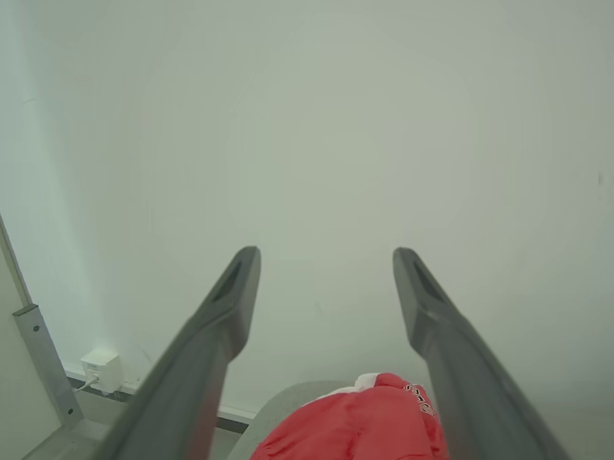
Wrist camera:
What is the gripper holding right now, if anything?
Nothing

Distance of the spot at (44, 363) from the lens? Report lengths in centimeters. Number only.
67.8

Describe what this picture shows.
Two dark, blurry gripper fingers are open in front of a plain pale wall, with a red and white piece of fabric lying on a grey surface below and a small white box low on the left.

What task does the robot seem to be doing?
Possibly picking up clothing

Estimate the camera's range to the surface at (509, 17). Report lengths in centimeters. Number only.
39.7

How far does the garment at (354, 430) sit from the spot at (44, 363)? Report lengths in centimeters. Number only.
73.8

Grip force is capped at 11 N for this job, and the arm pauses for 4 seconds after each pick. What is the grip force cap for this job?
The grip force is capped at 11 N.

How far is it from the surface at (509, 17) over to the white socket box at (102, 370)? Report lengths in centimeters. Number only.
102.5

